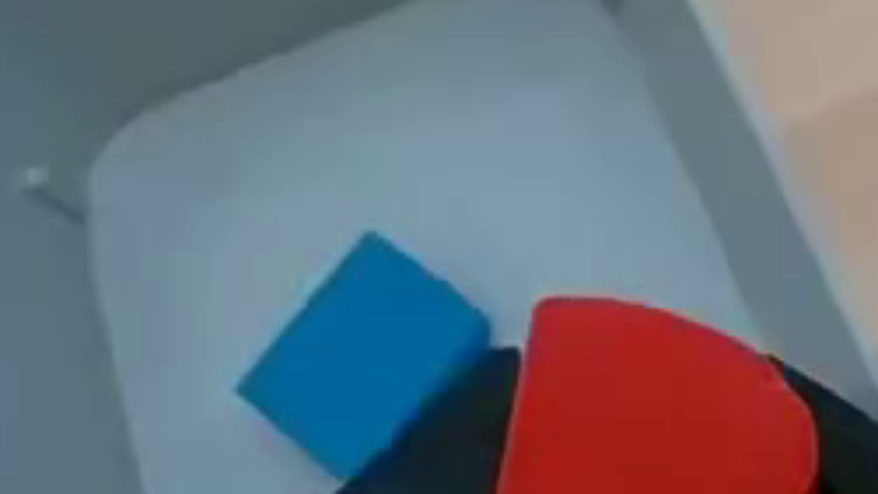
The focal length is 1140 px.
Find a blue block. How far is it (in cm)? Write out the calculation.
Location: (383, 338)
Edges: (298, 440), (436, 276)
Size in pixels = sqrt((436 - 298)**2 + (440 - 276)**2) = 214 px
True size ~ 3.8 cm
Depth = focal length * true size / size in pixels = 1140 * 3.8 / 214 = 20.2 cm
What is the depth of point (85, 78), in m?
0.236
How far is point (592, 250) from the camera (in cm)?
22.7
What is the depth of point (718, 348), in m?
0.096
